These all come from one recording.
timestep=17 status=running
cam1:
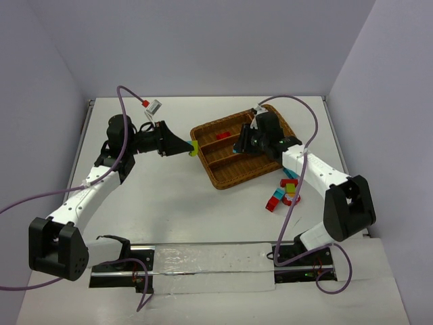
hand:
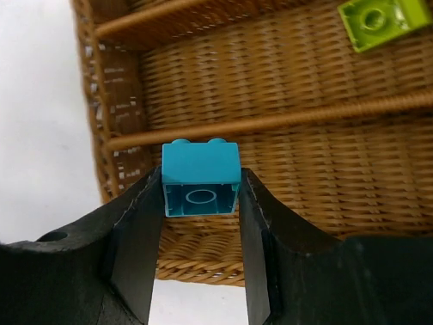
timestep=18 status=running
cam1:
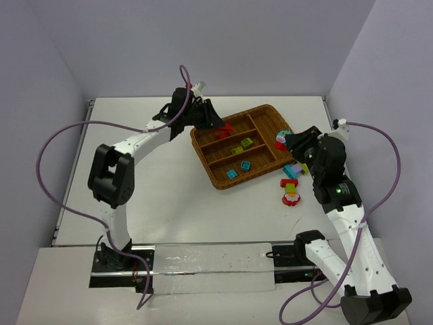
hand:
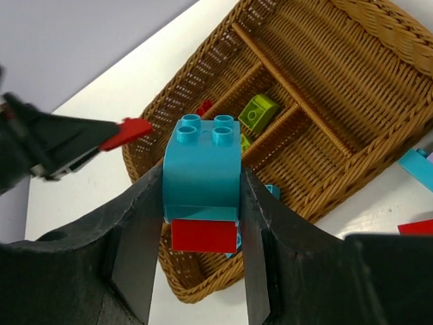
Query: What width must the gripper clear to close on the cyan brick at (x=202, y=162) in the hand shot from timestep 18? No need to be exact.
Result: 32 mm or so.
